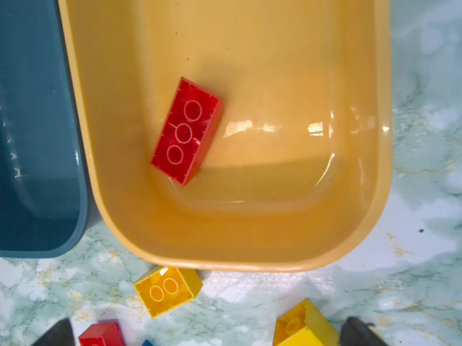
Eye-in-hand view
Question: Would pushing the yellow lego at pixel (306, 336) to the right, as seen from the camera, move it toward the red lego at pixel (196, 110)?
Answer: No

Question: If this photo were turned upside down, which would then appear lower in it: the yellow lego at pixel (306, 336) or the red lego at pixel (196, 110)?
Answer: The red lego

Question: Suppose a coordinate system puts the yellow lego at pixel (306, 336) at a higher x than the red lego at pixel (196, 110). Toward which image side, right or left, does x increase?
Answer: Right

